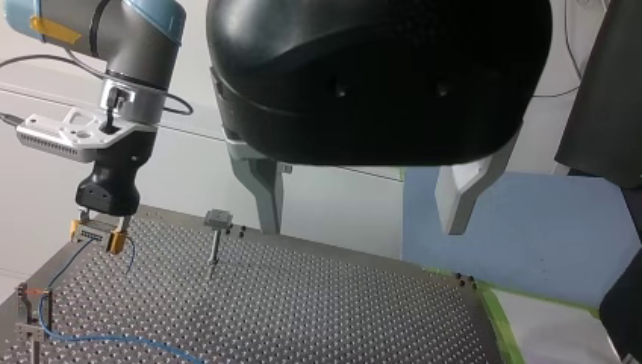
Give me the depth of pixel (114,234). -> ~59.8 cm
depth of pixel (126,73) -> ~52.0 cm
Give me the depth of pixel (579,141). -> ~142.9 cm
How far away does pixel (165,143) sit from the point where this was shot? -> ~141.8 cm
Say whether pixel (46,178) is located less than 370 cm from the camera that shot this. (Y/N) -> Y
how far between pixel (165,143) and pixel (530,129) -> ~115.0 cm
